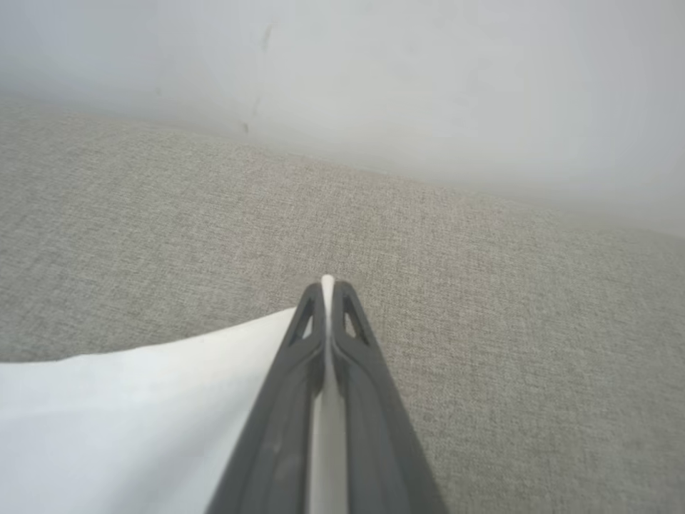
> Note to self: check how much farther the surface at (31,80) is from the camera than the surface at (582,238). I need it in mm.
218 mm
> Depth ordering question: the surface at (350,89) in front of the surface at (492,487) relative to the camera? Reply YES or NO.
NO
> What's the range from the camera to the surface at (676,133) in mm?
291 mm
> The surface at (350,89) from the surface at (676,133), distance in mm?
280 mm
